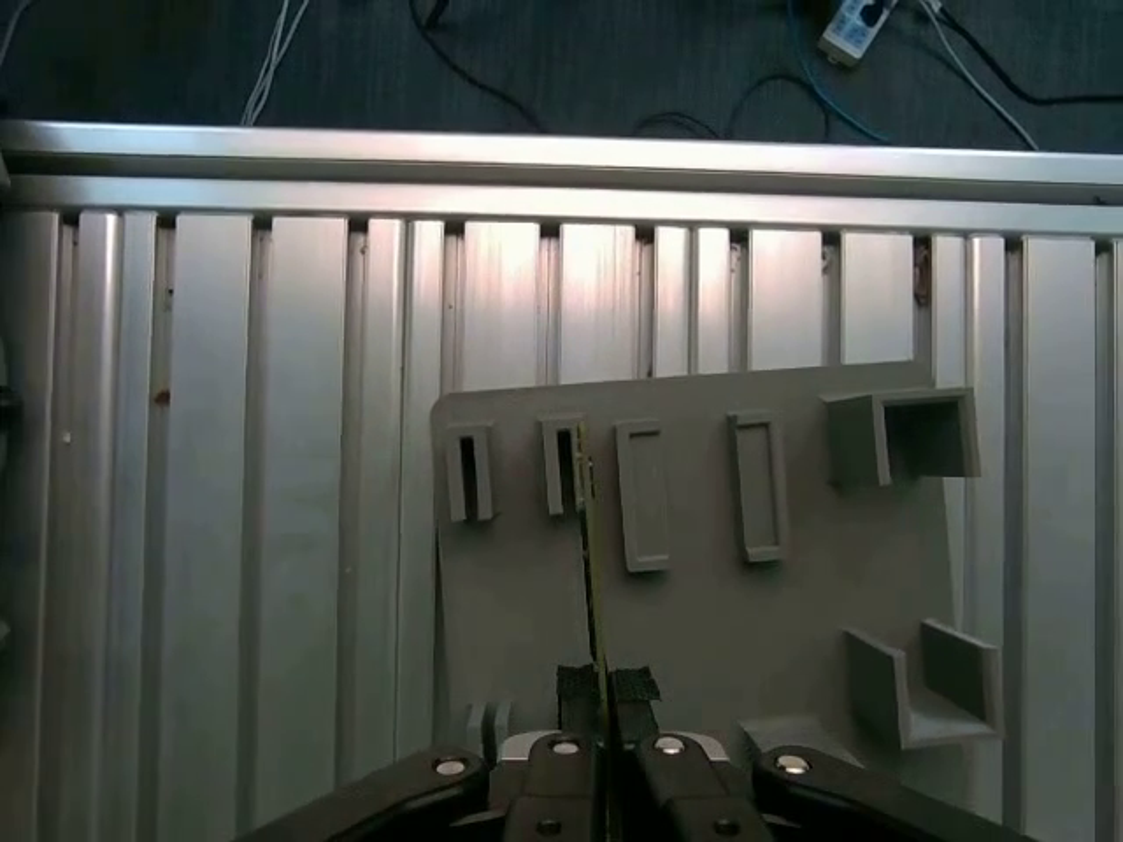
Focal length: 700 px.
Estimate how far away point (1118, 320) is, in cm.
29.6
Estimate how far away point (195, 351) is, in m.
0.285
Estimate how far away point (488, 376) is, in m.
0.287
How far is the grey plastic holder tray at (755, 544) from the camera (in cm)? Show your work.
Physical size: about 20.7 cm
Opposite edges: (441, 592), (950, 580)
Apparent size = sqrt((950 - 441)^2 + (592 - 580)^2) = 509 px
Distance = focal length * physical size / apparent size = 700 * 20.7 / 509 = 28.5 cm
